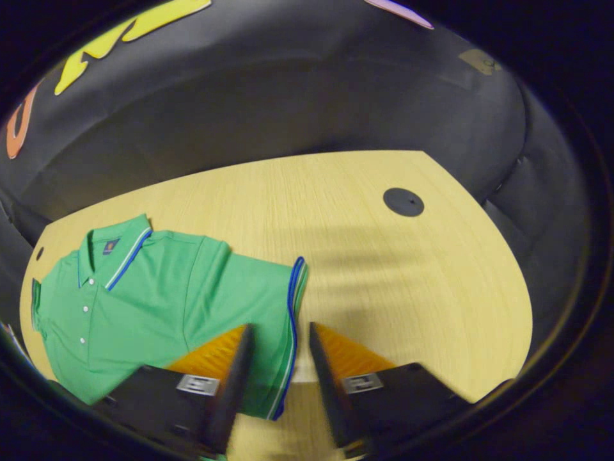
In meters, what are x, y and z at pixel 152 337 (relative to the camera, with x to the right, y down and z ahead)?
(-0.136, 0.112, 0.122)

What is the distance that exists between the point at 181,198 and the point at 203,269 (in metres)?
0.160

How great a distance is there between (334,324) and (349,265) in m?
0.063

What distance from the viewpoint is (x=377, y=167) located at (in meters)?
0.296

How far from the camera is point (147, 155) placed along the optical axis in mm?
251

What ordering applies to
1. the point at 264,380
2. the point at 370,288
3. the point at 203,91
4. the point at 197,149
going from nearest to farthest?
1. the point at 264,380
2. the point at 370,288
3. the point at 203,91
4. the point at 197,149

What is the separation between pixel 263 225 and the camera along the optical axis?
22.1 cm

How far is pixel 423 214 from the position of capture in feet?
0.741

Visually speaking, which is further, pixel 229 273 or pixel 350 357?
pixel 229 273

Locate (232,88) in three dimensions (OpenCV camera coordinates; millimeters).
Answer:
(-91, -223, 203)

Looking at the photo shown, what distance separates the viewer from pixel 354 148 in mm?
336

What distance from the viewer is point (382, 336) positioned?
13.6 cm

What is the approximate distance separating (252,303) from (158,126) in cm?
31.6

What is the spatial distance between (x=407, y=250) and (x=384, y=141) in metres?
0.247

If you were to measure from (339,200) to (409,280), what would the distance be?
0.133 meters

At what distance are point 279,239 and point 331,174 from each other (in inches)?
5.57

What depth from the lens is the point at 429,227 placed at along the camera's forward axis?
8.32 inches

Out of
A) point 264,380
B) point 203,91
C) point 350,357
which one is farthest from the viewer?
point 203,91

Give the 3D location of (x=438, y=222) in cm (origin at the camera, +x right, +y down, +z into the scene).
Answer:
(16.4, -1.2, 21.6)

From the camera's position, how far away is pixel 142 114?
18.2 centimetres

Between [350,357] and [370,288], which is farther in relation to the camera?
[370,288]

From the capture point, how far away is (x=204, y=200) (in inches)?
10.16

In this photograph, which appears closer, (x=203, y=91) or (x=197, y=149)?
(x=203, y=91)
